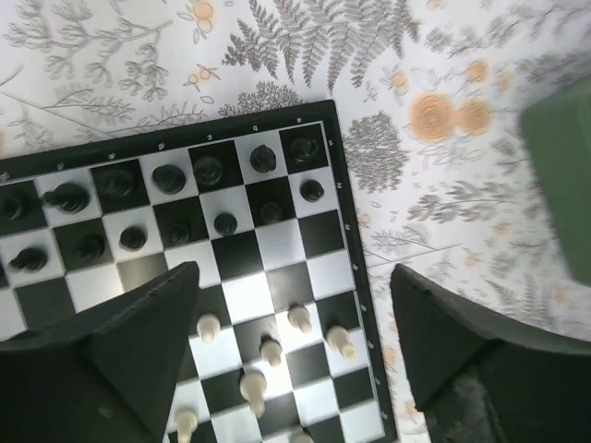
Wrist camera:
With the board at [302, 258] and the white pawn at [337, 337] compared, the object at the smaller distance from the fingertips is the board.
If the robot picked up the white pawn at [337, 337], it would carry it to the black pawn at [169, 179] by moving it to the left in the frame.
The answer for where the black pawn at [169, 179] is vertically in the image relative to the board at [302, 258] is up.
